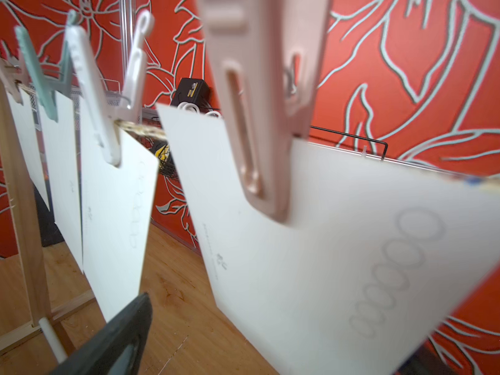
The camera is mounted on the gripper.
If the hand keeps moving straight where it points, how far until the fingertips are level with the pink clothespin at (5,72)? No need to be exact.

19 centimetres

Across and up/down, how far is the pink clothespin at (5,72) from where the TCP is pointing? No need to be exact.

left by 27 centimetres, then up by 9 centimetres

hmm, the white clothespin at (103,115)... left of my hand or right?

left

